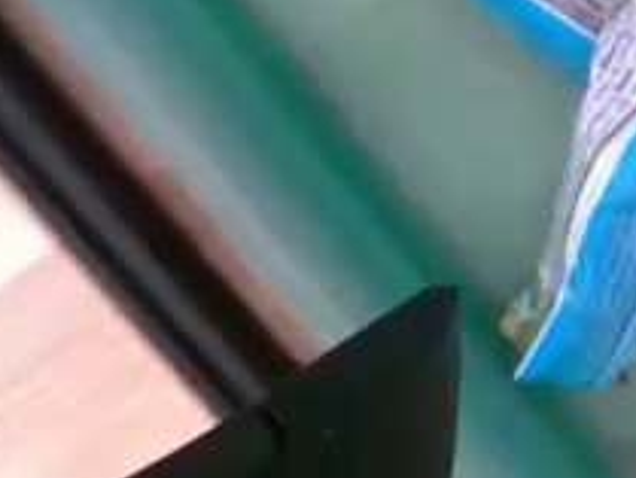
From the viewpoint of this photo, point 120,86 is 229 mm away.
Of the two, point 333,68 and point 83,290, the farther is point 83,290.
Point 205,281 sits 284 mm from the camera.
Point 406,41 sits 250 mm from the camera.
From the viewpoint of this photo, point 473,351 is 269 mm away.
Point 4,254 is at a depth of 311 mm.
